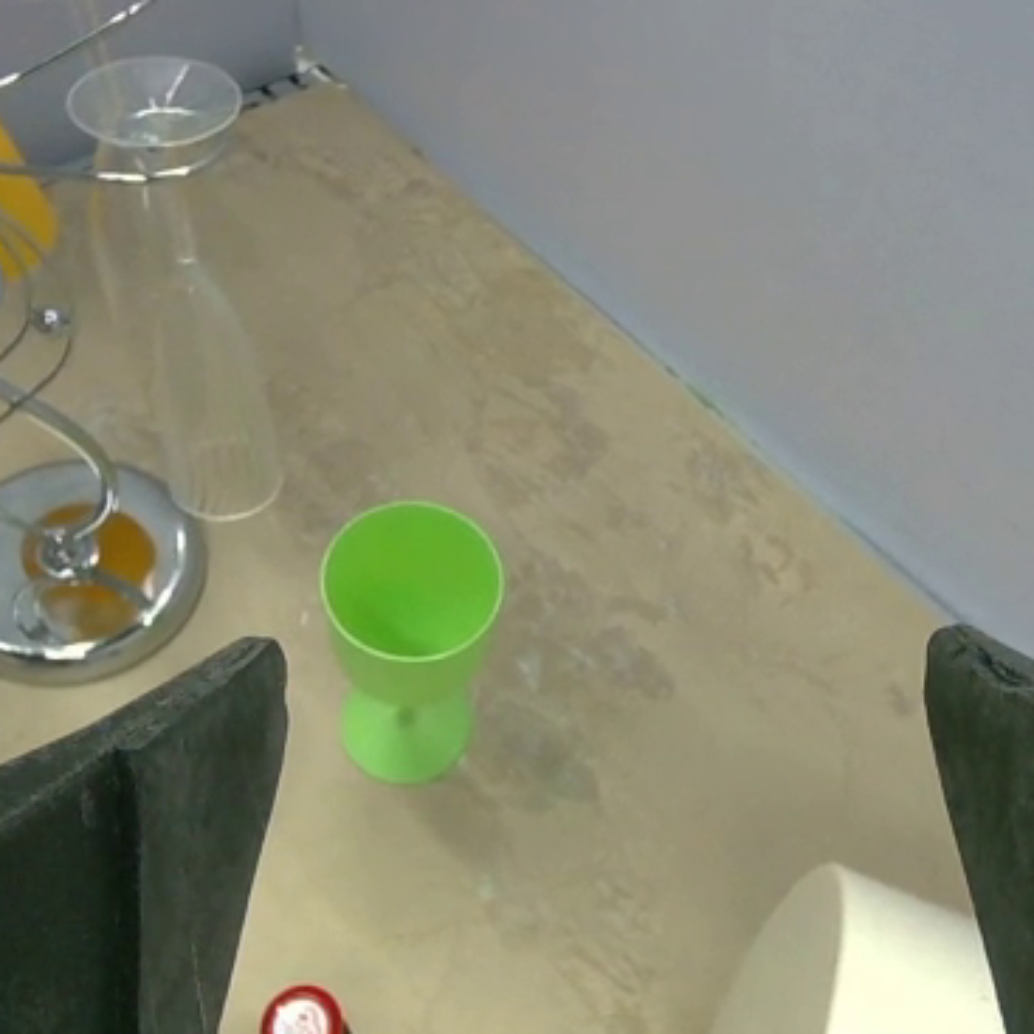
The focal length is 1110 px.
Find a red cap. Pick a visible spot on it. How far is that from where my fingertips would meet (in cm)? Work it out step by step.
Where the fingertips would meet: pixel (599, 645), depth ≈ 15.0 cm
Red cap: pixel (302, 1021), depth ≈ 48.0 cm
Forward = object depth − fingertip depth = 48.0 − 15.0 = 33.0 cm
Right of the fingertips ≈ -13.2 cm
Down from the fingertips ≈ 20.0 cm
Distance = √(forward² + right² + down²) = √(33.0² + (-13.2)² + 20.0²) = 40.8 cm
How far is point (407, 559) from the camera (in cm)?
55.0
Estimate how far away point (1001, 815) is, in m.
0.122
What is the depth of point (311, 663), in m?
0.655
